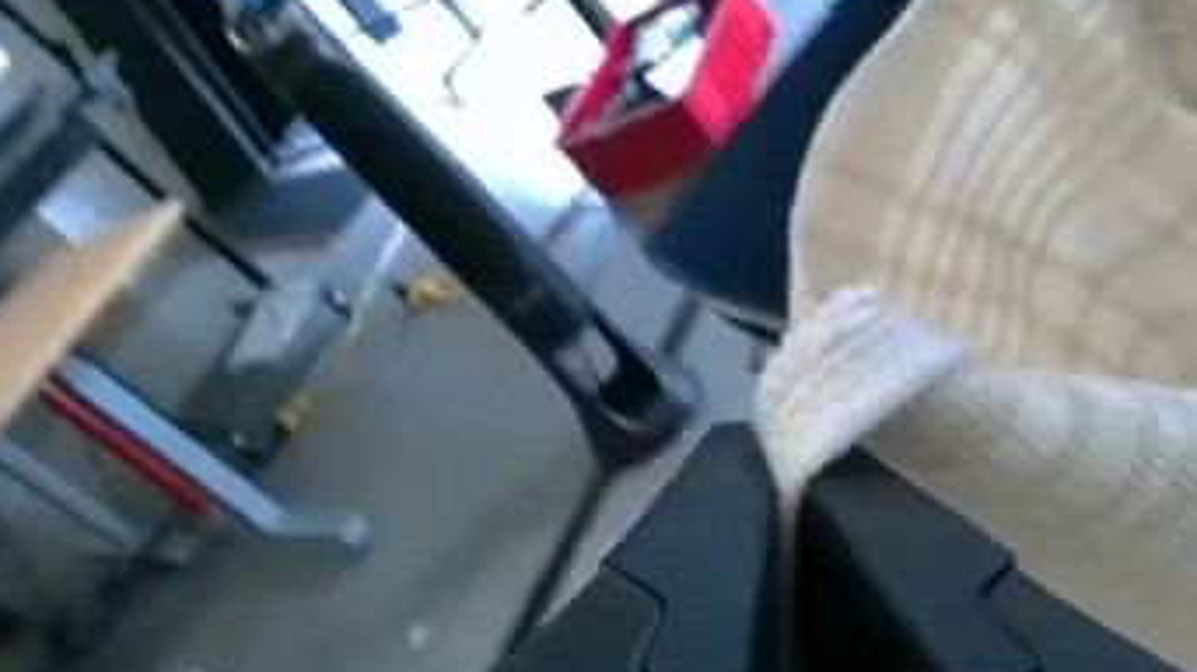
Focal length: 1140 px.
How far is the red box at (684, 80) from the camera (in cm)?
327.6
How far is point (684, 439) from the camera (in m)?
2.199
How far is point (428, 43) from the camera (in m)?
4.496
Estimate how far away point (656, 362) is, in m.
2.262
